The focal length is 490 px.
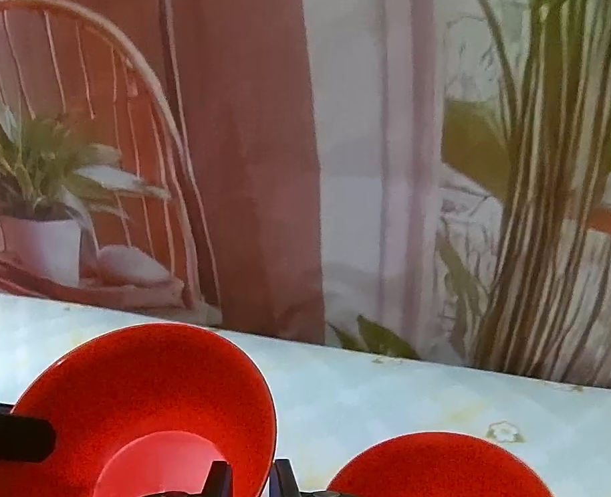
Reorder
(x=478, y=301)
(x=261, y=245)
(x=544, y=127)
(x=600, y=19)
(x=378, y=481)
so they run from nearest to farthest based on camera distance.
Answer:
(x=378, y=481)
(x=600, y=19)
(x=544, y=127)
(x=478, y=301)
(x=261, y=245)

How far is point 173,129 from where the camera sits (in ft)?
1.354

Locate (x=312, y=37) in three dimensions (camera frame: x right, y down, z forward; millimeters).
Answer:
(8, -153, 340)

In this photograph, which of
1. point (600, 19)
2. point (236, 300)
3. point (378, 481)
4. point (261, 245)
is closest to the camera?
point (378, 481)

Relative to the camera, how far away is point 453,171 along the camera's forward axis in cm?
35.5

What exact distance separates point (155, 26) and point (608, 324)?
429 mm

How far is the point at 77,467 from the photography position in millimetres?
175

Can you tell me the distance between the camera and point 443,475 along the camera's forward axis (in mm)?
234

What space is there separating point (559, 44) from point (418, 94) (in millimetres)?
109

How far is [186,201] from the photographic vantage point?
45.2 centimetres

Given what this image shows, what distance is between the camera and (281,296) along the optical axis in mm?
473

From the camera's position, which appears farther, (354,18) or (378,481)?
(354,18)

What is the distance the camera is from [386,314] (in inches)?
17.21

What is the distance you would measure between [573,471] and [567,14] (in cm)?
29.1

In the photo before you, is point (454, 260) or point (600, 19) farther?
point (454, 260)

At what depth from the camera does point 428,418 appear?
316 mm

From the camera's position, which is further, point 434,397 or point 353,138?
point 353,138

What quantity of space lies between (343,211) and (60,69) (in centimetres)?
29.4

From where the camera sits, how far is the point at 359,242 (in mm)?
413

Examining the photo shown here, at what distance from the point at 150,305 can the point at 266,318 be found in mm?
134

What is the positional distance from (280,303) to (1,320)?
29.3 centimetres

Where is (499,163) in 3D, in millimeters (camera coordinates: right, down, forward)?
(138, -65, 338)

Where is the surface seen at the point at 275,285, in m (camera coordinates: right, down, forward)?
(-0.028, 0.035, 0.470)
